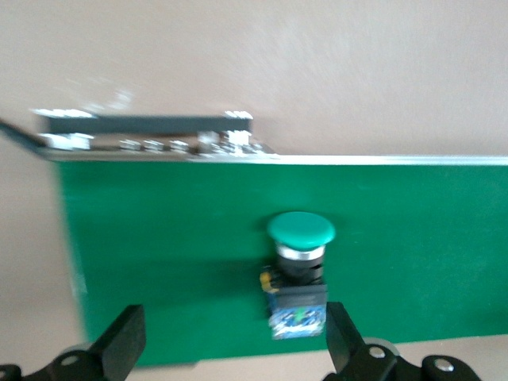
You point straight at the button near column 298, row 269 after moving 3.6 cm to the right and 1.3 cm up.
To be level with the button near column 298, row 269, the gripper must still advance 2.8 cm.
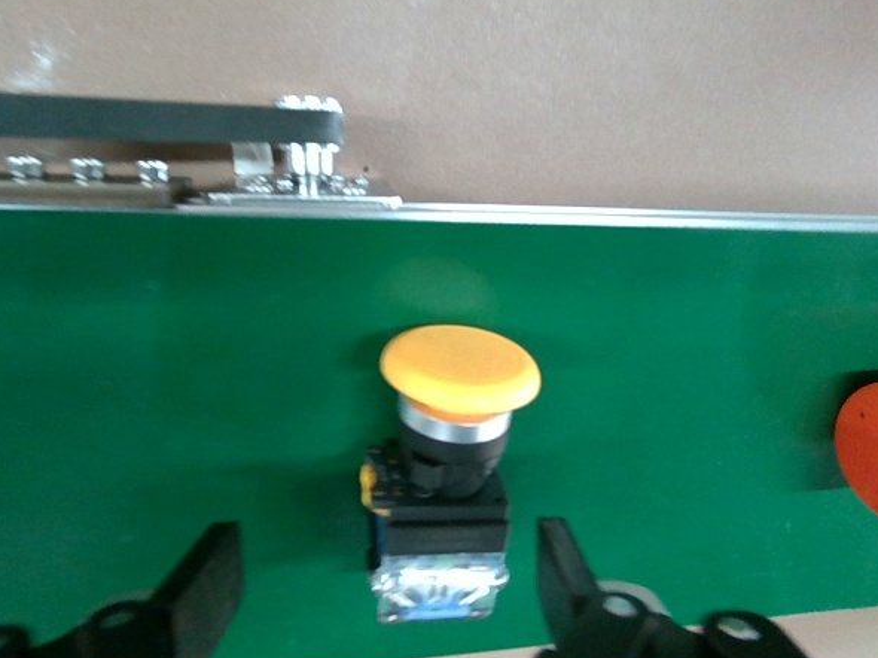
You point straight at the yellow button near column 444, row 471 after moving 1.5 cm to the right and 2.6 cm up.
